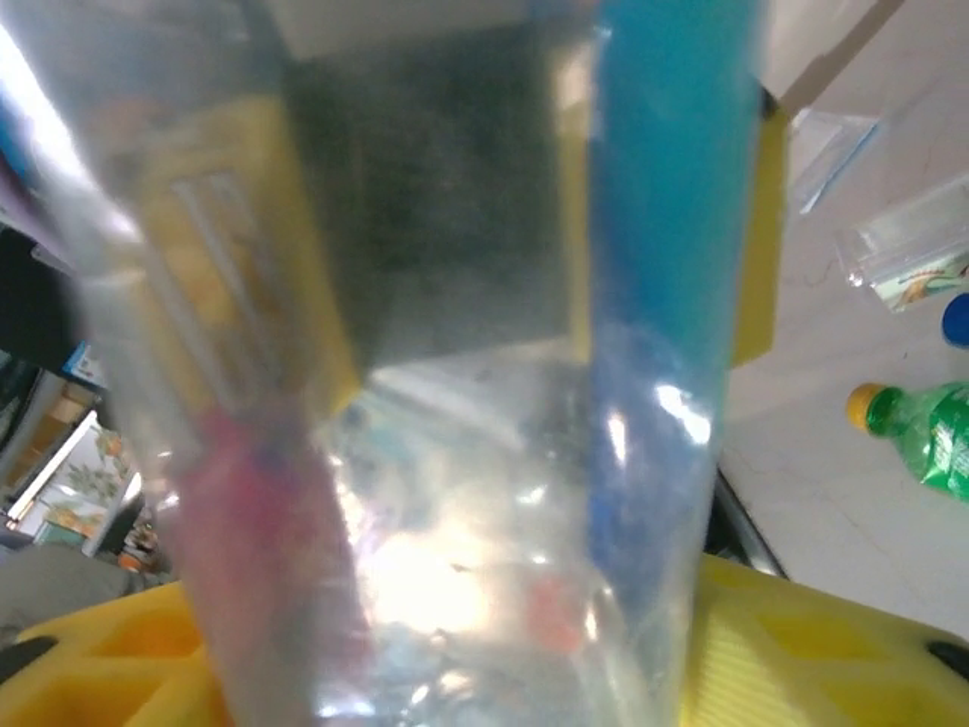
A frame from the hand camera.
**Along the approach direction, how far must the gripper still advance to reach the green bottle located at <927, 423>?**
about 186 mm

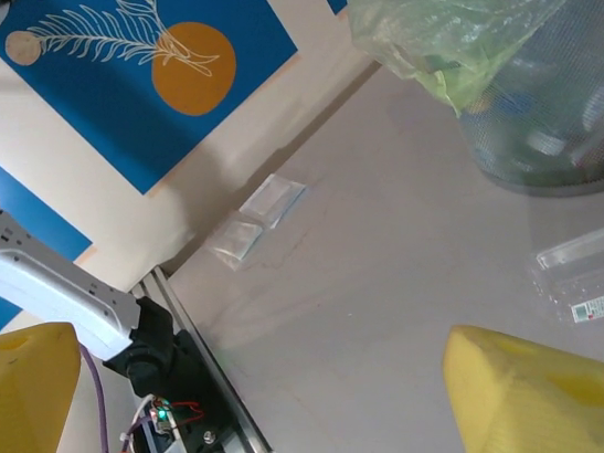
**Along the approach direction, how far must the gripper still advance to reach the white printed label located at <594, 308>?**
about 203 mm

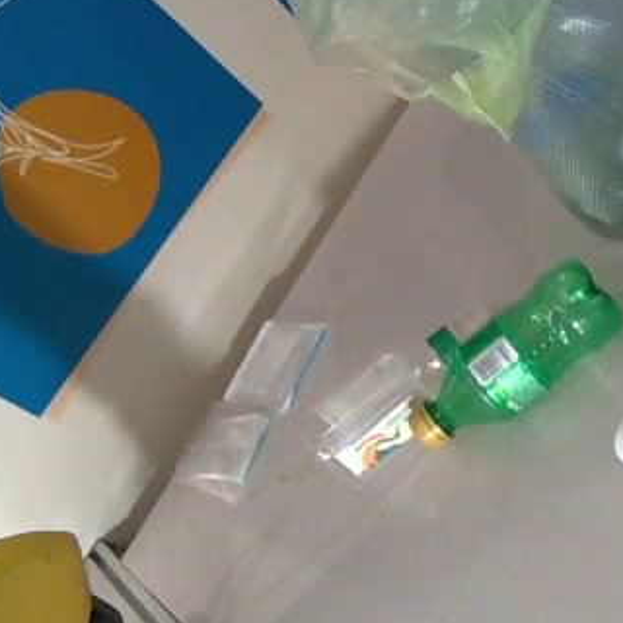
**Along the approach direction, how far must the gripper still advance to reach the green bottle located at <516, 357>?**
about 353 mm

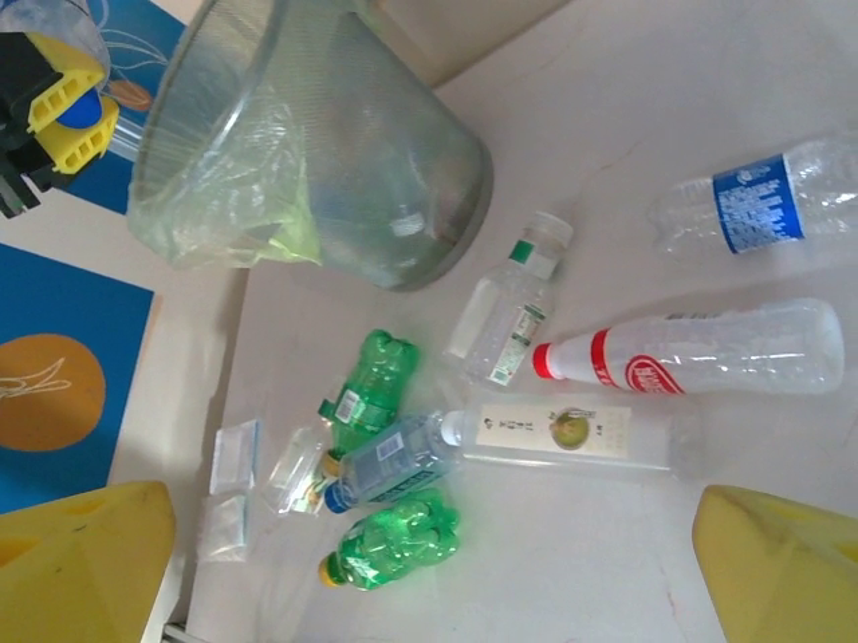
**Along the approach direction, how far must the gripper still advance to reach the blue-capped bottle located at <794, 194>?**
about 249 mm

